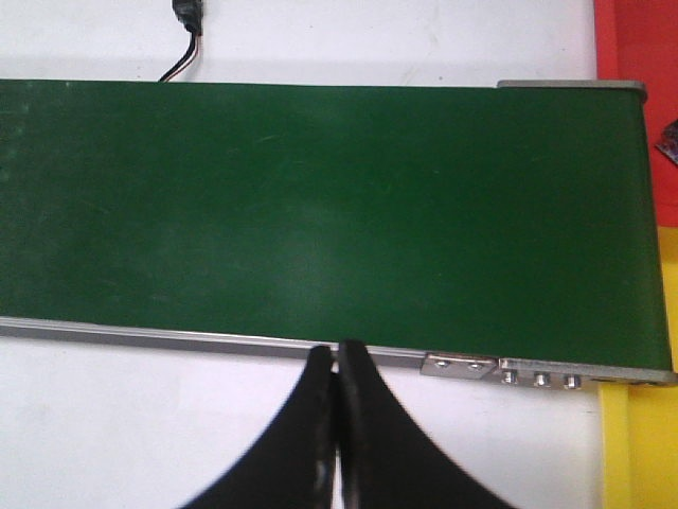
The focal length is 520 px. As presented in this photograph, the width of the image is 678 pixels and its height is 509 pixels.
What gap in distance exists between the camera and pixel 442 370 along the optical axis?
0.28 meters

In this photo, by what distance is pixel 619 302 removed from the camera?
24.7cm

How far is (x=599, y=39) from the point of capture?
34.4 centimetres

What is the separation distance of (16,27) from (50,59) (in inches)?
2.03

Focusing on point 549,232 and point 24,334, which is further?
point 24,334

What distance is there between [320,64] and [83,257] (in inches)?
8.62

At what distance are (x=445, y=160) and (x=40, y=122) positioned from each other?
237 millimetres

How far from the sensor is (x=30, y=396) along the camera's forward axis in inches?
12.92

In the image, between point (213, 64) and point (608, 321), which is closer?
point (608, 321)

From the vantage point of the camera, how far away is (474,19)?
1.293ft

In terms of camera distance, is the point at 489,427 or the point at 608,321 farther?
the point at 489,427

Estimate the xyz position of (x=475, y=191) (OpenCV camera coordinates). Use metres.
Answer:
(0.073, -0.027, 0.273)

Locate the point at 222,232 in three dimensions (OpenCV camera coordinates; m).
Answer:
(-0.060, -0.005, 0.278)

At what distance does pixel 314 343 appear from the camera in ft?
0.83

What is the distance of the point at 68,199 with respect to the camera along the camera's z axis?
11.51 inches

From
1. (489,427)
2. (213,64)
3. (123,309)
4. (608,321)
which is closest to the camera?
(608,321)

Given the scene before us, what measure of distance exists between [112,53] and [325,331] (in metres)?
0.30

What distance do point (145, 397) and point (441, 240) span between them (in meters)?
0.20

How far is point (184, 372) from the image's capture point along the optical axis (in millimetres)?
324

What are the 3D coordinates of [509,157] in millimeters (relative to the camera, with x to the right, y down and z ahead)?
(92, -45, 278)

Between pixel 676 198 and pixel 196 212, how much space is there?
0.29 meters

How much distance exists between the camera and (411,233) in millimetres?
269

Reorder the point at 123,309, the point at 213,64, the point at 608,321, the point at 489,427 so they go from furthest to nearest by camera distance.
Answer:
the point at 213,64 > the point at 489,427 > the point at 123,309 > the point at 608,321
